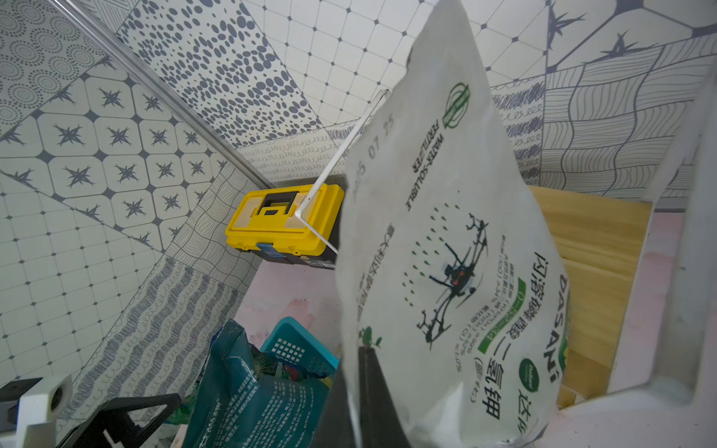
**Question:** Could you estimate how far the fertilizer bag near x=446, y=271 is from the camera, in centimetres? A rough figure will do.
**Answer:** About 15cm.

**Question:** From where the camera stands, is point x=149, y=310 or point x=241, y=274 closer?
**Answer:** Point x=149, y=310.

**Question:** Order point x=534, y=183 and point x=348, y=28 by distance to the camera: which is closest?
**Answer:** Point x=348, y=28.

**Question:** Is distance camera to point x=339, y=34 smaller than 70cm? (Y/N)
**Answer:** Y.

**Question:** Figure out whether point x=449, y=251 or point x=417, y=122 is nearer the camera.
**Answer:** Point x=417, y=122.

